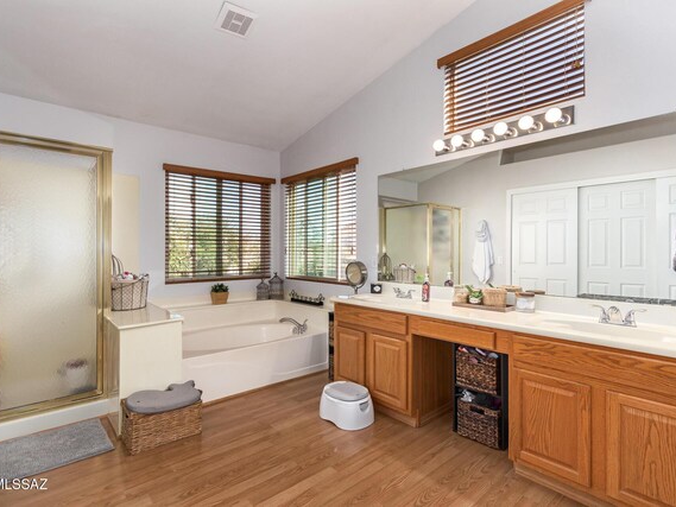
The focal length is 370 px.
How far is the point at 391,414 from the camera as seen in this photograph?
2.80 meters

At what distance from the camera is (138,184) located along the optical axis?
3.72 metres

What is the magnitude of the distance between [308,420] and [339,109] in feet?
10.1

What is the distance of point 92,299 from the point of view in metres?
2.71

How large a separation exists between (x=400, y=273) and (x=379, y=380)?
1003mm

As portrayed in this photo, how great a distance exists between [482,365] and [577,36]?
7.04ft

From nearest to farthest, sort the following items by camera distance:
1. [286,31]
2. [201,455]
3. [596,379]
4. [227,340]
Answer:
[596,379] → [201,455] → [286,31] → [227,340]

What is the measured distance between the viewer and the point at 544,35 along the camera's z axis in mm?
2474

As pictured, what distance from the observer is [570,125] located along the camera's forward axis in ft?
7.73

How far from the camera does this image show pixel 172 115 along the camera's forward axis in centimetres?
362

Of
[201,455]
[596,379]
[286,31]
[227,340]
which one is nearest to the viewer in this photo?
[596,379]

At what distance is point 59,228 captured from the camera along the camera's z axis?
8.49ft

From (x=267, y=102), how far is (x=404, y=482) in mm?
3394

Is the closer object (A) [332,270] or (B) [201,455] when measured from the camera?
(B) [201,455]

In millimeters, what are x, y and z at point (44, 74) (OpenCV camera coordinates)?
(-2241, -1370, 2718)

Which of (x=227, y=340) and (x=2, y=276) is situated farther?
(x=227, y=340)

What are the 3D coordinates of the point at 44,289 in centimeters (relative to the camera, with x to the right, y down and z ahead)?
(-209, 25, 253)

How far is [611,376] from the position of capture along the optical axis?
5.64ft

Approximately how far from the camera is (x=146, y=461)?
7.13ft

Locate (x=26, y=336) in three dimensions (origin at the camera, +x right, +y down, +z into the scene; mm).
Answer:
(-2167, 578, 2475)

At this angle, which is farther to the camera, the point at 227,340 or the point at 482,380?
the point at 227,340

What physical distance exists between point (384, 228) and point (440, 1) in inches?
72.2

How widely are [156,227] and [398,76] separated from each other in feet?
9.39
